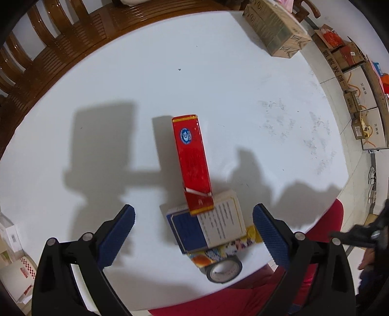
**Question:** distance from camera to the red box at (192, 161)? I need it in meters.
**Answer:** 0.126m

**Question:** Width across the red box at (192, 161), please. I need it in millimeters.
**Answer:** 23mm

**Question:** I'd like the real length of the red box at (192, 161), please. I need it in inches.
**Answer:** 3.4in

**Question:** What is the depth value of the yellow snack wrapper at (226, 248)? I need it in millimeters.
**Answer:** 158mm

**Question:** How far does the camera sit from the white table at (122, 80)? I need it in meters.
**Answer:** 0.170m

